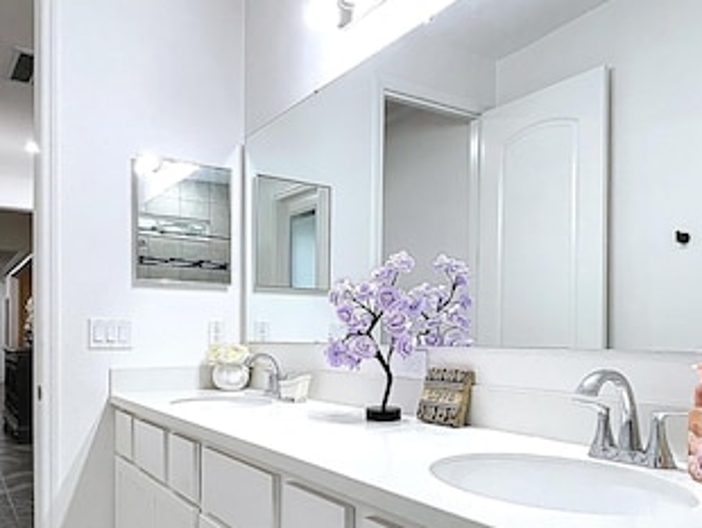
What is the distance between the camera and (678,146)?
1.14m

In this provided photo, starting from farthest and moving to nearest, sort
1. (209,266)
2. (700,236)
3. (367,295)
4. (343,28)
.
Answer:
1. (209,266)
2. (343,28)
3. (367,295)
4. (700,236)

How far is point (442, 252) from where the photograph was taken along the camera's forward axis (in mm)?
1614

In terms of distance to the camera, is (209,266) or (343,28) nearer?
(343,28)

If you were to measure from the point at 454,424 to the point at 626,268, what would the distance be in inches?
20.8

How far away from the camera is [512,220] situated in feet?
4.74

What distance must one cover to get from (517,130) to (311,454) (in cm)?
86

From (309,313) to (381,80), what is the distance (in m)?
0.80

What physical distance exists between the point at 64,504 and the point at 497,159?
1.84 metres

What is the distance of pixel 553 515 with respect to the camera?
721 mm

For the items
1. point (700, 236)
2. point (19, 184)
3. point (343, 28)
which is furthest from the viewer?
point (19, 184)

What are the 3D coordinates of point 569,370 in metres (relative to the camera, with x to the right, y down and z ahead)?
(0.45, 0.23, 1.29)

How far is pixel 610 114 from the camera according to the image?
126 cm

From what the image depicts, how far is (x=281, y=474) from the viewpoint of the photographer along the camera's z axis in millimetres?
1143

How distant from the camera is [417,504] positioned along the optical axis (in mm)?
787

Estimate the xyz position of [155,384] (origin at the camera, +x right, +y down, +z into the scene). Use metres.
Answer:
(-0.73, 0.46, 2.31)

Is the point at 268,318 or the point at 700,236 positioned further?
the point at 268,318

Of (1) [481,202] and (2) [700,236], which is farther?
(1) [481,202]

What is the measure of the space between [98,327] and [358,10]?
4.55ft

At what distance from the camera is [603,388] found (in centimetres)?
119

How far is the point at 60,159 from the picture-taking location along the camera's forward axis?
7.24 ft

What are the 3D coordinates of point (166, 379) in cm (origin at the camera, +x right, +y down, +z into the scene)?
(-70, 45, 233)

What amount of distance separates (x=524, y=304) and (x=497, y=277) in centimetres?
10
